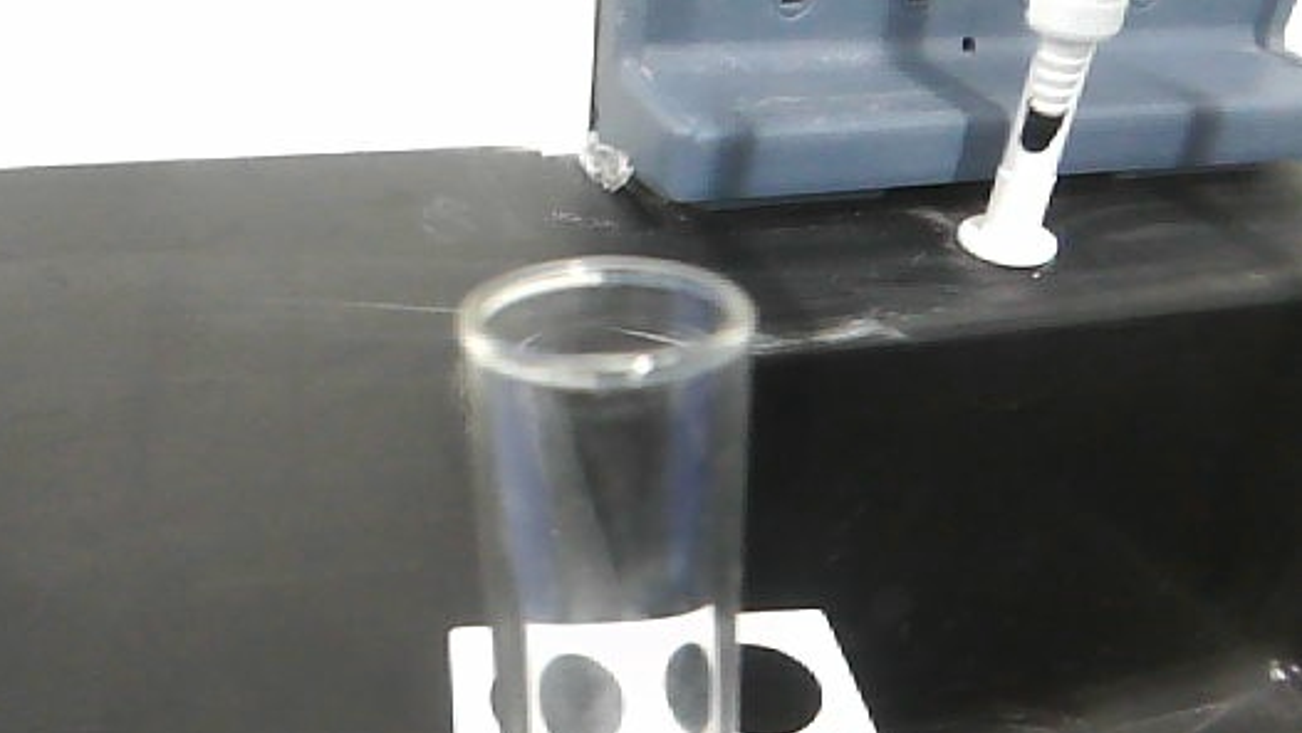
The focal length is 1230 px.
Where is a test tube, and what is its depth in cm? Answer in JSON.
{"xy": [607, 365], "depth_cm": 8.5}
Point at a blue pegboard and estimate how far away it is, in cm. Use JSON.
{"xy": [756, 80], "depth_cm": 58.1}
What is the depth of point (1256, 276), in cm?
55.1
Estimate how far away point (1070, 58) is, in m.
0.491
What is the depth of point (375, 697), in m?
0.335
